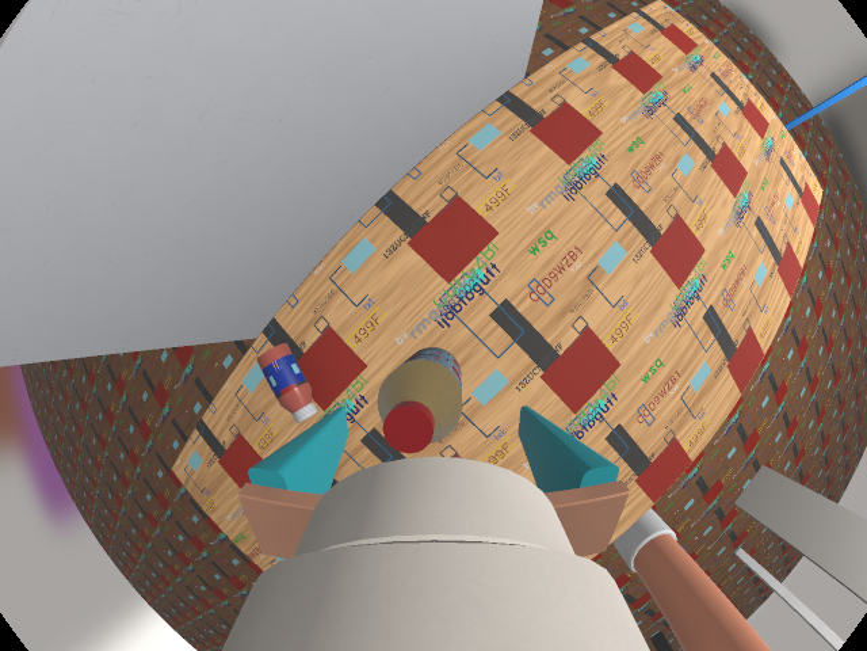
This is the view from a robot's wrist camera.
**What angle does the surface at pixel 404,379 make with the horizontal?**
About 62 deg.

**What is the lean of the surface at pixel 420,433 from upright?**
About 90 deg.

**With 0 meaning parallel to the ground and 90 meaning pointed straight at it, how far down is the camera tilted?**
About 85 deg.

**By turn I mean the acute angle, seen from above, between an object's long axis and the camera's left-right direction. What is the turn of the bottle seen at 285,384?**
About 59 deg.

